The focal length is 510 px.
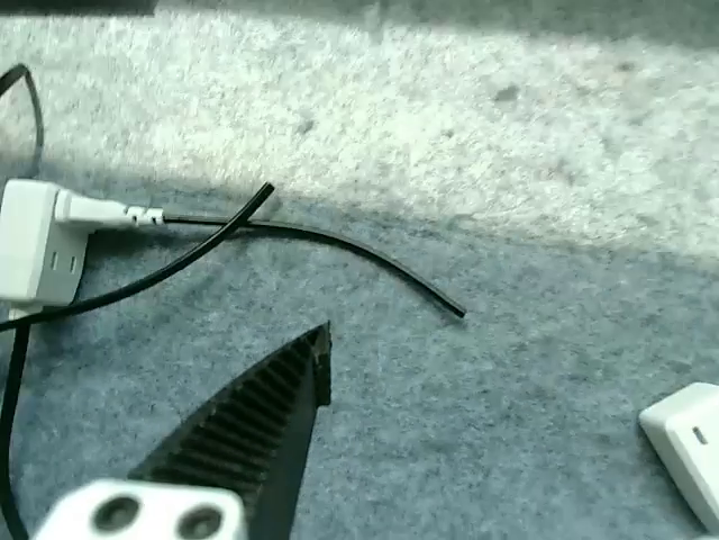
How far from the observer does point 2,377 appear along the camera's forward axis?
21.3cm

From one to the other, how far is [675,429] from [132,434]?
203 millimetres

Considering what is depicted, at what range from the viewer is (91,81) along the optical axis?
0.747 feet

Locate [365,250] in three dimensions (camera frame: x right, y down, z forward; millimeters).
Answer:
(2, -8, 204)

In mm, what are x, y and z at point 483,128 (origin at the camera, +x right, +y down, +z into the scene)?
(51, -59, 210)

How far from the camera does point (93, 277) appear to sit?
215 millimetres

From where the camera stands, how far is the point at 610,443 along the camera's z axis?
19.1 centimetres

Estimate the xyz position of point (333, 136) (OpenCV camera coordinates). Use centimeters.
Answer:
(-1.1, -5.7, 21.5)

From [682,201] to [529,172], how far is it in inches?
2.35

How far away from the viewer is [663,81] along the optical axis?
0.208 m

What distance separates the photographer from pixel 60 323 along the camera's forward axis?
214mm

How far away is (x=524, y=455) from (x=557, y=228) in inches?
3.48

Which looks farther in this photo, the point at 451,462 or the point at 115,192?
the point at 115,192

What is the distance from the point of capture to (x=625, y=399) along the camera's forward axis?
193 millimetres

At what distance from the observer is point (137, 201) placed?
21.8cm

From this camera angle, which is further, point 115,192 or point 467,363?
point 115,192

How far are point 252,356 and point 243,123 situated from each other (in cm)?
9.9

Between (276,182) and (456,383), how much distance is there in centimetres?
11.0

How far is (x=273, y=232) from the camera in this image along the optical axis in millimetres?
211

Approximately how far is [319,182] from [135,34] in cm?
11.0
